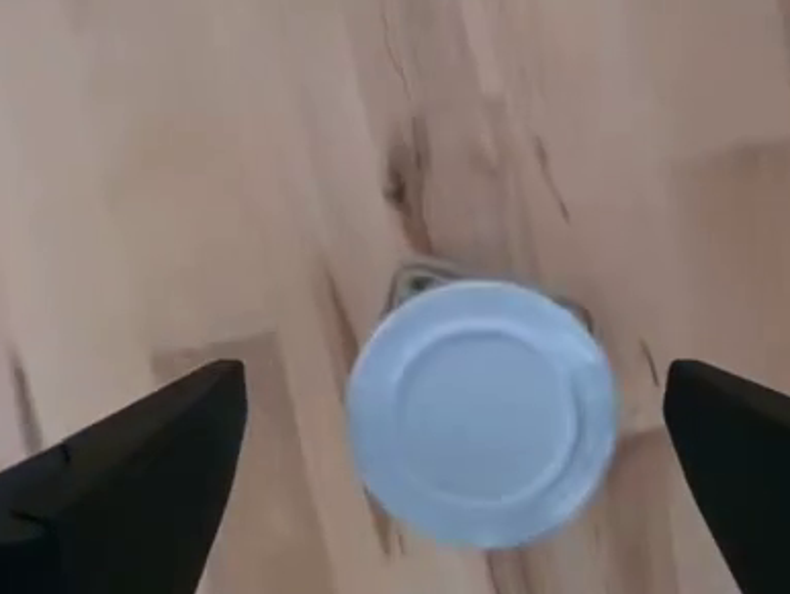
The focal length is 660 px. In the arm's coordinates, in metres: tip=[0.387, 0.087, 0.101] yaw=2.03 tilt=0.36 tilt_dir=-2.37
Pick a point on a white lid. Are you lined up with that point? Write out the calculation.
White lid: pixel (479, 408)
Where the gripper would land: (465, 393)
Error right in the image: about 0.003 m
Error up in the image: about -0.001 m
Image right, in the arm's axes = (cos(yaw), sin(yaw)) = (cos(2.03), sin(2.03)) = (-0.443, 0.896)
Image up, in the arm's axes = (-sin(yaw), cos(yaw)) = (-0.896, -0.443)
Move = error right * image right + error up * image up = 0.003 * (-0.443, 0.896) + (-0.001) * (-0.896, -0.443) = (0.000, 0.003) m
Goal = tip + move = (0.387, 0.087) + (0.000, 0.003) = (0.387, 0.090) m
Length of the move = sqrt(0.000^2 + 0.003^2) = 0.003 m
Lined up (within 0.02 m)? 0.003 < 0.02, so yes
